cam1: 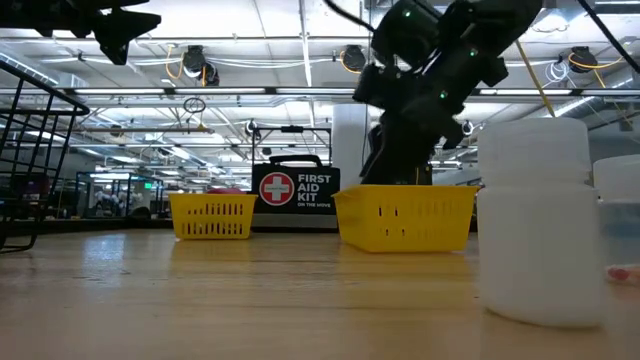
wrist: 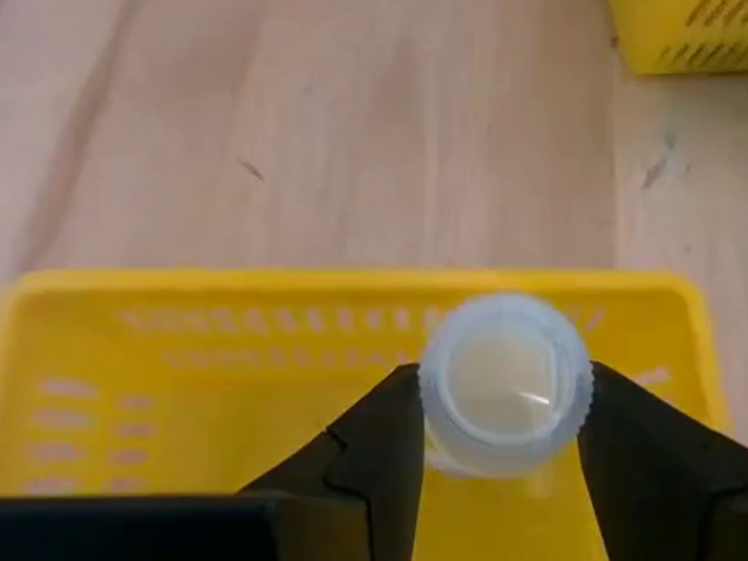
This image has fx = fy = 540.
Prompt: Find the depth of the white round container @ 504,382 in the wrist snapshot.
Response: 0.094 meters

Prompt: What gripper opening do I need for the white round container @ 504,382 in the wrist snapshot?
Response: 0.030 meters

